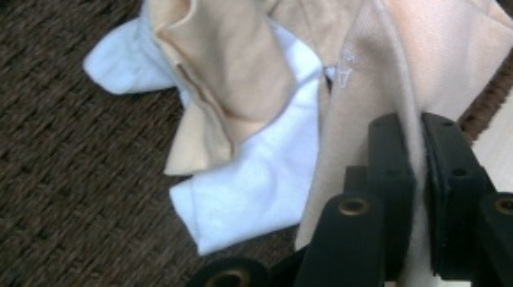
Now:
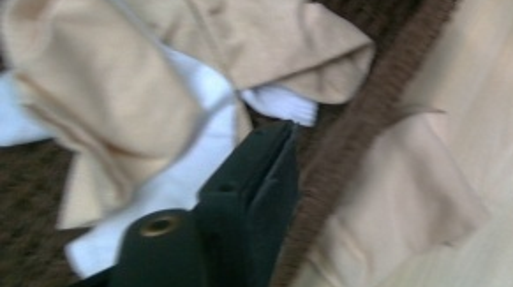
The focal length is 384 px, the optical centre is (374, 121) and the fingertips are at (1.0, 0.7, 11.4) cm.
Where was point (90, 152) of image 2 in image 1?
[213, 111]
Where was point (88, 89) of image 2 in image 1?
[215, 55]
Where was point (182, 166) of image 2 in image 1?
[273, 130]
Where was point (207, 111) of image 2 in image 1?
[298, 83]
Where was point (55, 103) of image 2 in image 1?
[192, 65]
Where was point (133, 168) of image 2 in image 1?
[235, 128]
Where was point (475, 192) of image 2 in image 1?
out of view
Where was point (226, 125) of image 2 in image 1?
[311, 98]
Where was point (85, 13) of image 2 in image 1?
out of view
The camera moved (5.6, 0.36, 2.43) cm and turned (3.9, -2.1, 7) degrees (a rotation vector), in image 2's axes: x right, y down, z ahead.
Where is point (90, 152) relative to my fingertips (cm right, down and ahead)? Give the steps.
Match in image 1: (213, 111)
Lens distortion: small
Without the rotation = (213, 111) rotated by (-3.9, 2.1, -7) degrees = (231, 156)
Parallax in x = 231 - 90 = 141 px
Pixels from centre = 231 - 374 = -143 px
Depth = (focal length * move right - pixels from centre * move ahead) / parallax = (384 * 5.6 - (-143) * 2.43) / 141 = (2150.4 - (-347.49)) / 141 = 2497.89 / 141 = 17.7 cm
Right of the camera = (x - centre x) * depth / focal length = (90 - 374) * 17.7 / 384 = -13.1 cm
Down from the camera = (y - centre y) * depth / focal length = (152 - 121) * 17.7 / 384 = 1.4 cm
Offset = (right, down, depth) - fingertips = (-13.1, 1.4, 17.7) - (1.0, 0.7, 11.4) = (-14.1, 0.7, 6.3) cm
Between the fingers? no
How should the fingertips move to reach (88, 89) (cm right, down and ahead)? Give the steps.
Match in image 1: (215, 55)
Lens distortion: small
Without the rotation = (215, 55) rotated by (-3.9, 2.1, -7) degrees = (227, 101)
Parallax in x = 227 - 88 = 139 px
Pixels from centre = 227 - 374 = -147 px
Depth = (focal length * move right - pixels from centre * move ahead) / parallax = (384 * 5.6 - (-147) * 2.43) / 139 = (2150.4 - (-357.21)) / 139 = 2507.61 / 139 = 18.0 cm
Right of the camera = (x - centre x) * depth / focal length = (88 - 374) * 18.0 / 384 = -13.4 cm
Down from the camera = (y - centre y) * depth / focal length = (89 - 121) * 18.0 / 384 = -1.5 cm
Offset = (right, down, depth) - fingertips = (-13.4, -1.5, 18.0) - (1.0, 0.7, 11.4) = (-14.4, -2.2, 6.6) cm
Between the fingers? no
